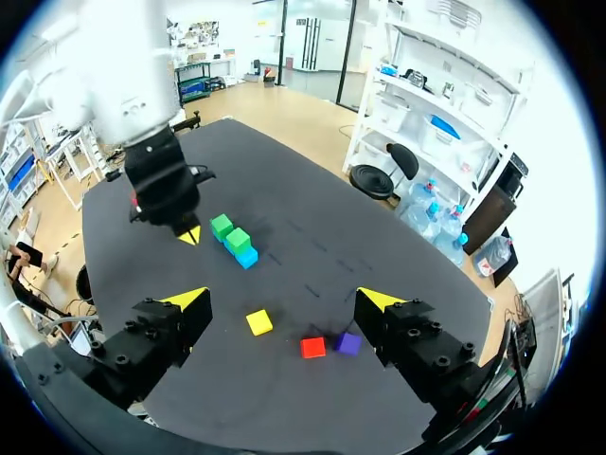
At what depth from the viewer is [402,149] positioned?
106.8cm

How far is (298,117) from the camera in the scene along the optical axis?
253.3 cm

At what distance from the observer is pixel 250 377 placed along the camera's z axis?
0.753ft

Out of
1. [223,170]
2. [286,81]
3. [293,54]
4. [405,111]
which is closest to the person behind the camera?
[223,170]

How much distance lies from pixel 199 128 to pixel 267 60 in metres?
4.124

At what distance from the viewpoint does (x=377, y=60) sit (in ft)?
3.140

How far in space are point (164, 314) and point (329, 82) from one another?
3.895m

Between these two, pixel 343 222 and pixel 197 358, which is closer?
pixel 197 358

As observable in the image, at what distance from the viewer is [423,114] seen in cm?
122.8

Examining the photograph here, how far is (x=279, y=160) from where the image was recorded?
561 millimetres

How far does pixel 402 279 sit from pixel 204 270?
39.3cm

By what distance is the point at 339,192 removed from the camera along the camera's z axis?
496 mm

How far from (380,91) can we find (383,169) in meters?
0.654

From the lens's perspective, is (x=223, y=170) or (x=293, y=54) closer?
(x=223, y=170)

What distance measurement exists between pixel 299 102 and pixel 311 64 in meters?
0.946

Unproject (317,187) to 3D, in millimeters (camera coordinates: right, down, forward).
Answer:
(71, -85, 501)

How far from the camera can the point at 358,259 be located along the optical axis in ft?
1.244

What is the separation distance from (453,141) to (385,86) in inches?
34.17

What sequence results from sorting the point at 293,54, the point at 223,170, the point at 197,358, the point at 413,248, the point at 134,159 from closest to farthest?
the point at 134,159
the point at 197,358
the point at 413,248
the point at 223,170
the point at 293,54

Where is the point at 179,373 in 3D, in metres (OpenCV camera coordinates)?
(-0.175, 0.243, 0.212)

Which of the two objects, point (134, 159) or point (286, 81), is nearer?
point (134, 159)

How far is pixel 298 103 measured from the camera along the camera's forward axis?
2902 mm

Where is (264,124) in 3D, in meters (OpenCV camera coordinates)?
(-0.313, -1.206, 2.307)
